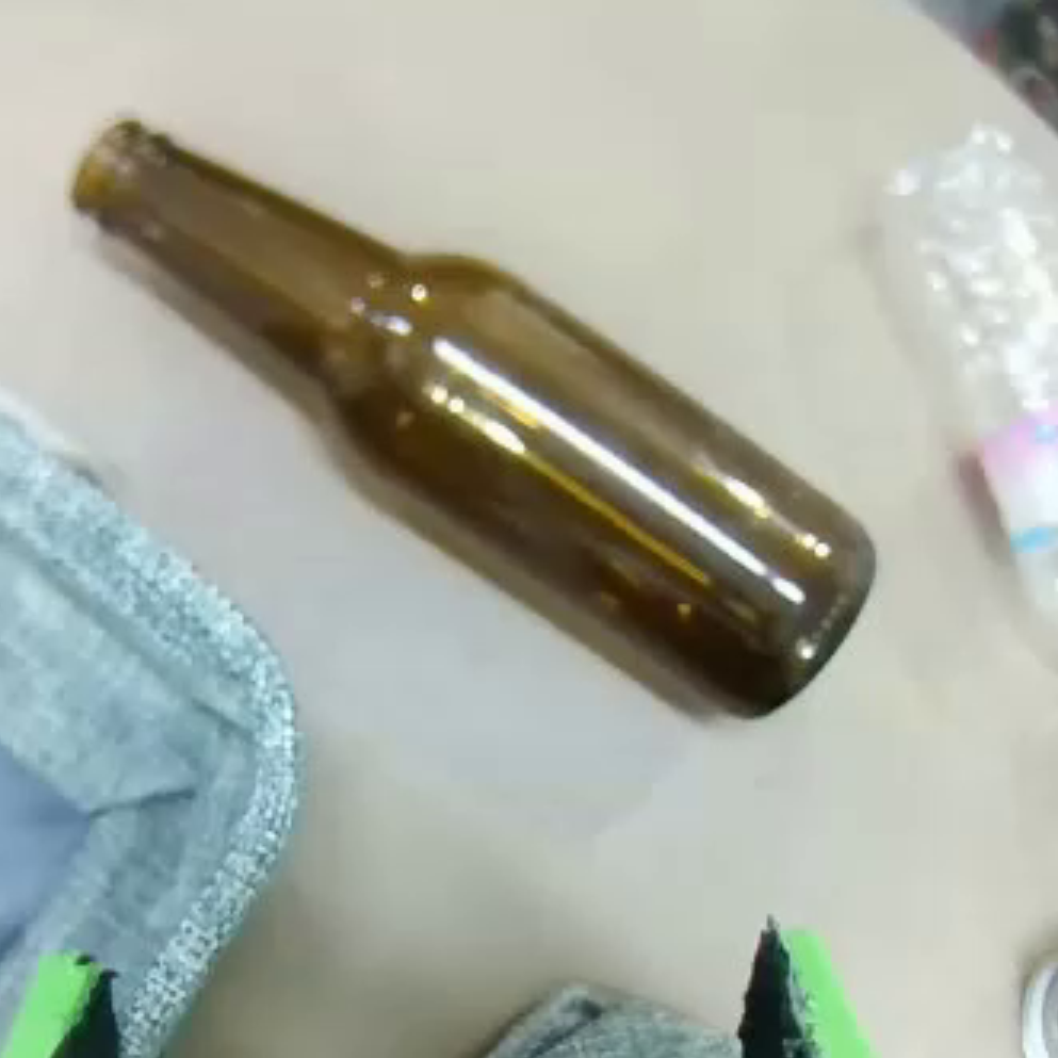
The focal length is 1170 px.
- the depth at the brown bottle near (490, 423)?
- The depth is 23.0 cm.
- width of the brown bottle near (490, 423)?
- About 4.9 cm across.
